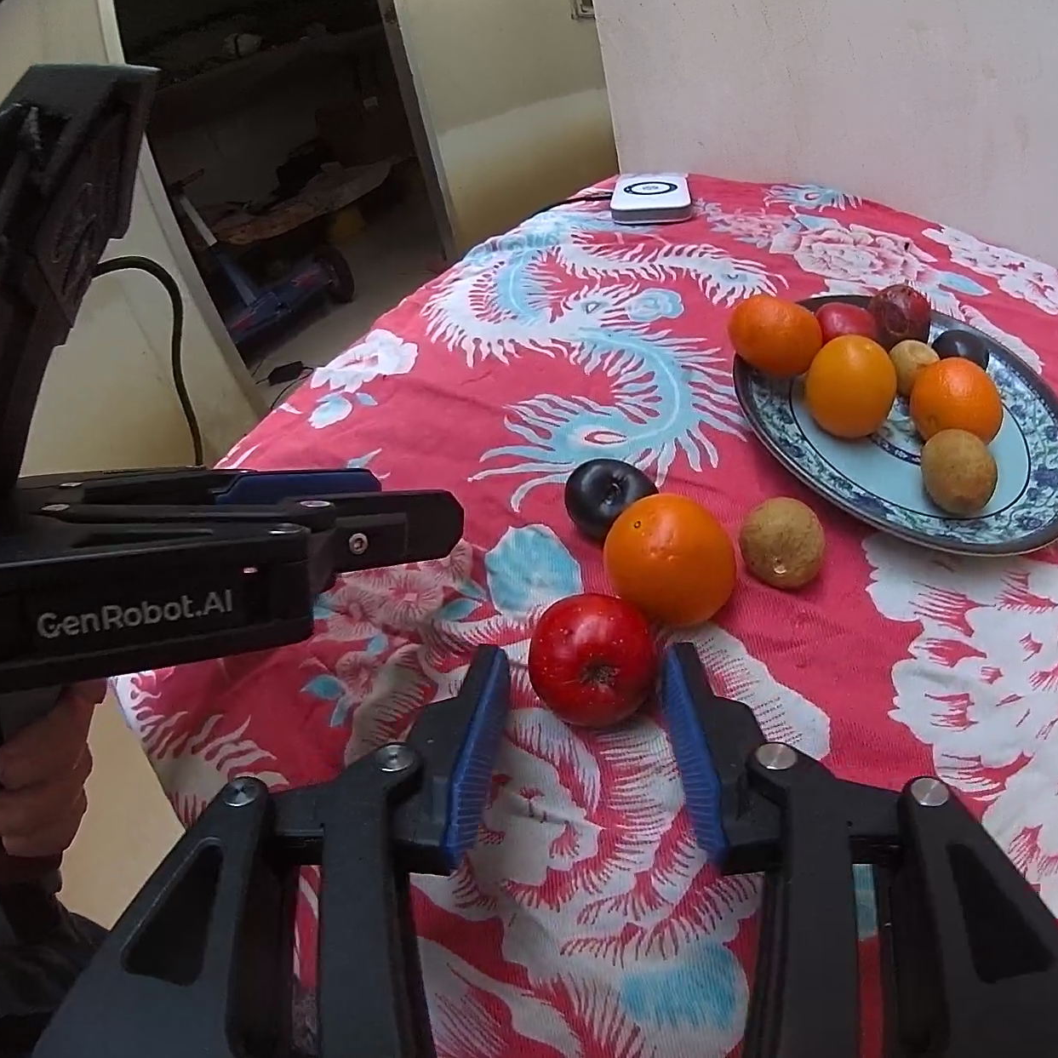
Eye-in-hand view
Prompt: Suppose the arm on whichever side of the frame is closer handles the blue patterned plate at column 873, row 479. Is that the left-side arm?
(A) yes
(B) no
Response: (B) no

Prompt: If the tan fruit at column 783, row 533 and the red apple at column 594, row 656 are sorted by x with reverse=False, which ends up last, the tan fruit at column 783, row 533 or the red apple?
(A) the red apple
(B) the tan fruit
Response: (B) the tan fruit

Prompt: Starting at the tan fruit at column 783, row 533 in the picture, which direction, left or right, leads horizontally to the red apple?
(A) left
(B) right
Response: (A) left

